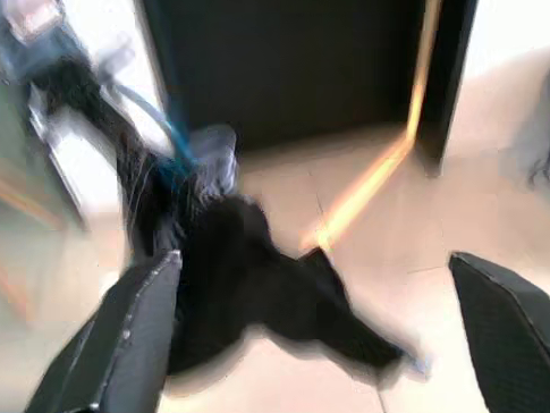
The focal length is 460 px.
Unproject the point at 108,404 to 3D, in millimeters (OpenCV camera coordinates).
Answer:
(-25, 30, 70)

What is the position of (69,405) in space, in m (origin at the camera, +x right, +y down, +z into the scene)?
(-0.029, 0.029, 0.066)

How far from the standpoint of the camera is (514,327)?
0.268ft

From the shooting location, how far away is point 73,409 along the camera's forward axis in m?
0.07

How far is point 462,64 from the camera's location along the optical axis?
1.16 meters

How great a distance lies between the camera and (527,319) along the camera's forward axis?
0.259 feet

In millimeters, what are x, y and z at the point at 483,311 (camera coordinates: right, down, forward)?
(43, 22, 94)

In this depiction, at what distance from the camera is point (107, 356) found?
0.07 meters

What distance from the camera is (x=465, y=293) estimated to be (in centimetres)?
10.4

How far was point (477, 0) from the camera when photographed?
1.06 meters

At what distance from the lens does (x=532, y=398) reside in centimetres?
7.6

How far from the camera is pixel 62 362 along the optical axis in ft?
0.25
